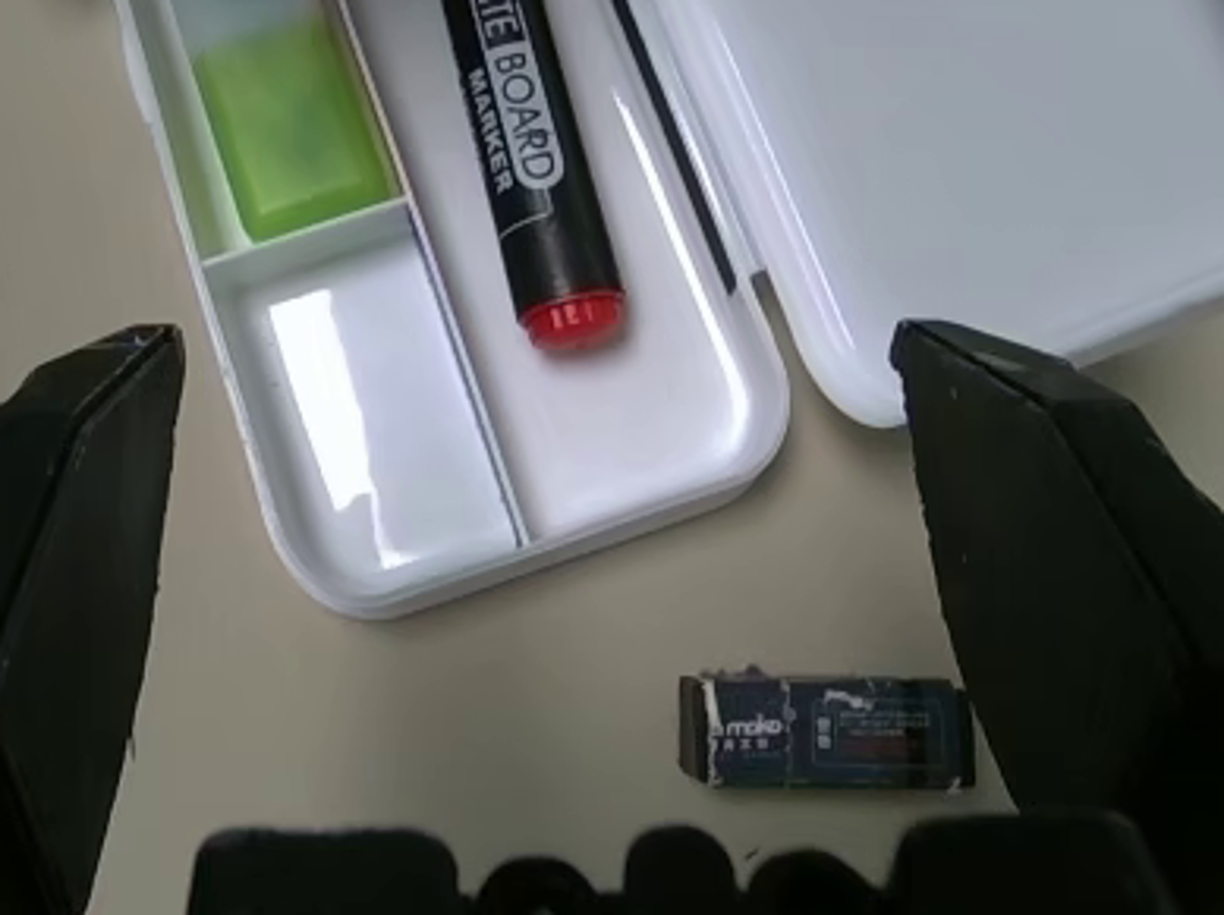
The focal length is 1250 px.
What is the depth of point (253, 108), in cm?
21.2
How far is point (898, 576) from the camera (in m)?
0.201
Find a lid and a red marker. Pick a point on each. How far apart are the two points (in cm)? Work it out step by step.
Lid: pixel (1033, 77), depth ≈ 16.4 cm
Red marker: pixel (558, 249), depth ≈ 20.2 cm
Difference across the image ≈ 6.4 cm
Depth difference = 20.2 - 16.4 = 3.8 cm
Distance = sqrt(difference across the image^2 + depth difference^2) = sqrt(6.4^2 + 3.8^2) = 7.4 cm
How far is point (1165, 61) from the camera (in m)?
0.149
